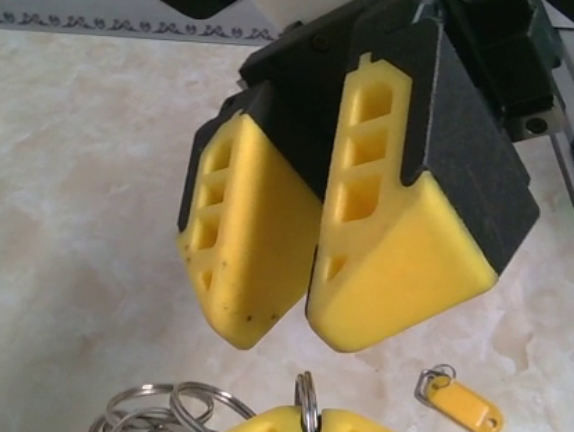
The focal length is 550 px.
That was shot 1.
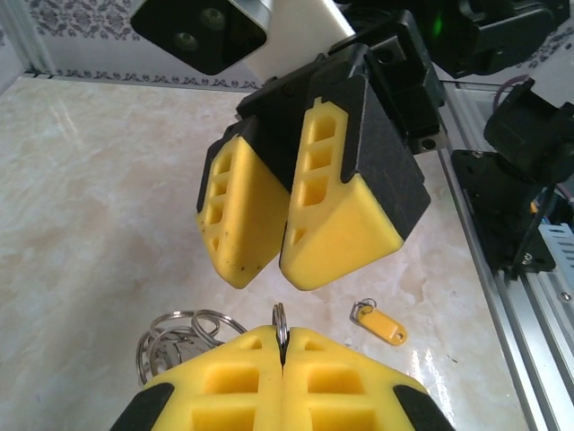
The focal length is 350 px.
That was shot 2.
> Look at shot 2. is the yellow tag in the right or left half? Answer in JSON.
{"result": "right"}
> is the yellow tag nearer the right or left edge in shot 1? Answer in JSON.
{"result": "right"}
